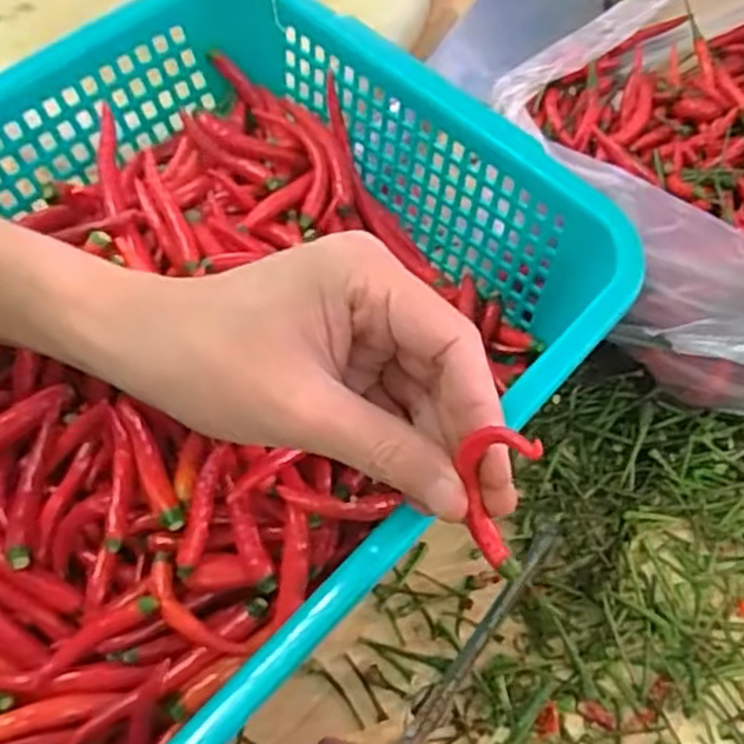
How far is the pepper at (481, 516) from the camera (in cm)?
25.3
